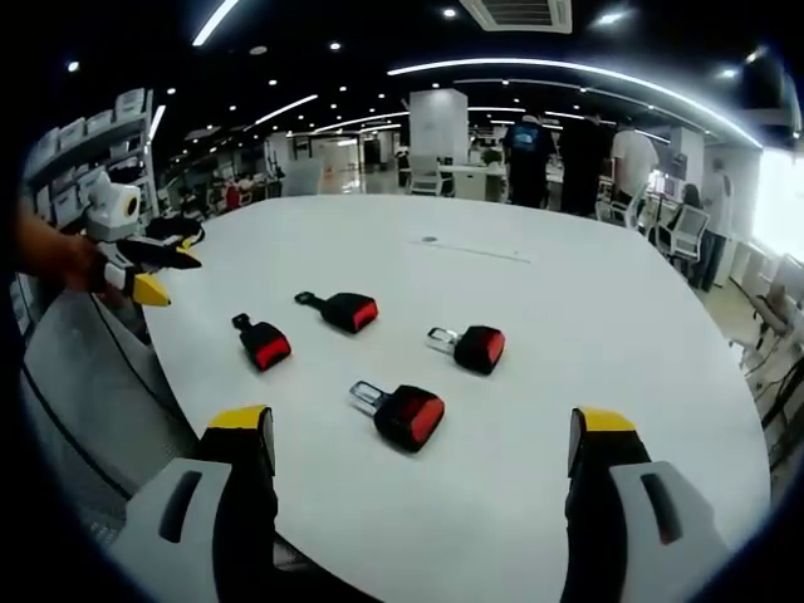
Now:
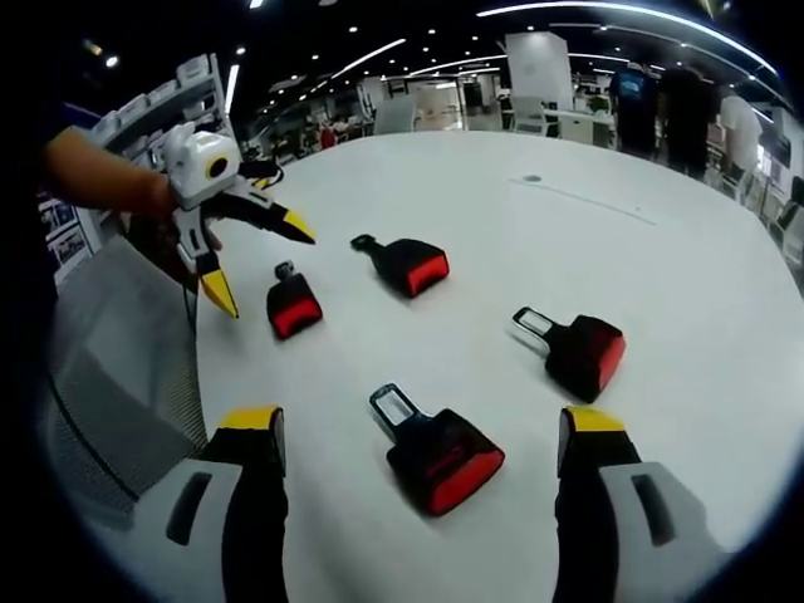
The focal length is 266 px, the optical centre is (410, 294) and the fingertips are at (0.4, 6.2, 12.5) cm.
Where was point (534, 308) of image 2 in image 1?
[441, 327]
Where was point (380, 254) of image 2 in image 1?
[323, 305]
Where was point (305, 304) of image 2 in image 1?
[278, 342]
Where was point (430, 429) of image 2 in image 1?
[394, 398]
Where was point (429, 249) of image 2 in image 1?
[362, 298]
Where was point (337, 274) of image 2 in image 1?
[289, 323]
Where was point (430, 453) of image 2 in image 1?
[400, 407]
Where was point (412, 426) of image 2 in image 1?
[384, 399]
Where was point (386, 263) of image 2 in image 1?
[331, 310]
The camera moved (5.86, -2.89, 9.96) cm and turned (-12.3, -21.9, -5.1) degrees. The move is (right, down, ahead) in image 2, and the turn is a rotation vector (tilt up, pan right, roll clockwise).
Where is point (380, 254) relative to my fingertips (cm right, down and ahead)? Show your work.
Match in image 1: (323, 305)
Lens distortion: small
Without the rotation = (323, 305) rotated by (12.3, 21.9, 5.1) degrees = (429, 245)
Parallax in x = 429 - 380 = 49 px
Pixels from centre = 429 - 410 = 19 px
Depth = (focal length * move right - pixels from centre * move ahead) / parallax = (266 * 5.86 - 19 * 9.96) / 49 = (1558.76 - 189.24) / 49 = 1369.52 / 49 = 27.9 cm
Right of the camera: about -3.3 cm
Down from the camera: about -4.3 cm
Offset = (right, down, depth) - fingertips = (-3.3, -4.3, 27.9) - (0.4, 6.2, 12.5) = (-3.7, -10.5, 15.4) cm
Between the fingers? no
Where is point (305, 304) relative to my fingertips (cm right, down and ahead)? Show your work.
Match in image 1: (278, 342)
Lens distortion: too large to triangulate
Depth: about 23.7 cm
Right of the camera: about -9.9 cm
Down from the camera: about 0.9 cm
Offset = (right, down, depth) - fingertips = (-9.9, 0.9, 23.7) - (0.4, 6.2, 12.5) = (-10.3, -5.3, 11.2) cm
Between the fingers? no
